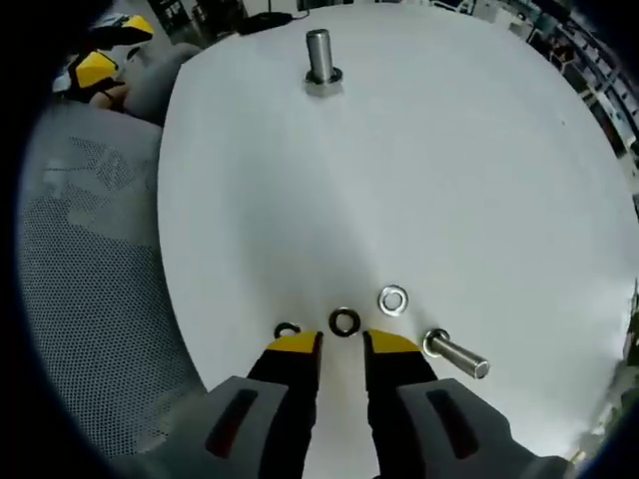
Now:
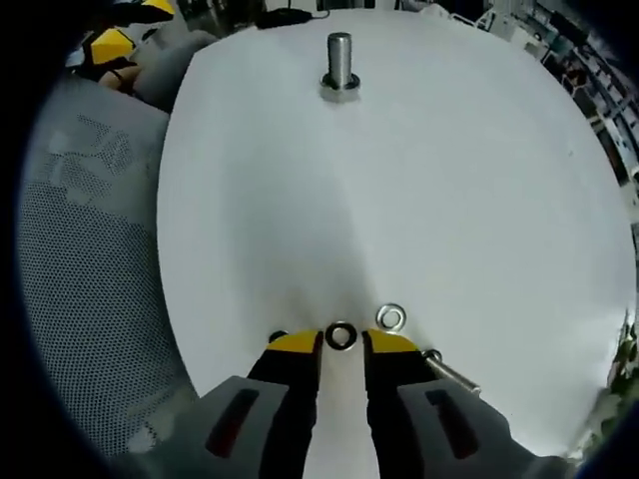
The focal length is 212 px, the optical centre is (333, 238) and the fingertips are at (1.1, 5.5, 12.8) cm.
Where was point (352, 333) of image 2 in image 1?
[356, 320]
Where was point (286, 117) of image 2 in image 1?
[273, 116]
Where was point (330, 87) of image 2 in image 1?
[314, 82]
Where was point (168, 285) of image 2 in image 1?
[173, 287]
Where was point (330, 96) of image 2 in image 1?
[315, 91]
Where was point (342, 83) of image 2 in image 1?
[326, 77]
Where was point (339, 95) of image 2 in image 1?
[323, 89]
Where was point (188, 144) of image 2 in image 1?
[182, 151]
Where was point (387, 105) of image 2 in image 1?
[371, 95]
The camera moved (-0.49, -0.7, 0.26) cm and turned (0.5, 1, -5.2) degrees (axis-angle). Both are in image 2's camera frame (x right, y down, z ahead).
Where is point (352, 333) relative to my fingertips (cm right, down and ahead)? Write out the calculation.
Match in image 1: (356, 320)
Lens distortion: too large to triangulate
Depth by eye ≈ 12.3 cm
Right of the camera ≈ 1.2 cm
Down from the camera ≈ 6.0 cm
From the fingertips = (right, down, depth) - fingertips = (1.2, 6.0, 12.3) - (1.1, 5.5, 12.8) = (0.1, 0.5, -0.5) cm
Would the fingertips close on that exact spot? yes
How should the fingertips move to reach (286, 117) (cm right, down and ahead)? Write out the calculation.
Match in image 1: (273, 116)
Lens distortion: too large to triangulate
Depth by eye ≈ 16.5 cm
Right of the camera ≈ -4.3 cm
Down from the camera ≈ -11.0 cm
From the fingertips = (right, down, depth) - fingertips = (-4.3, -11.0, 16.5) - (1.1, 5.5, 12.8) = (-5.4, -16.5, 3.7) cm
Would the fingertips close on that exact spot? no
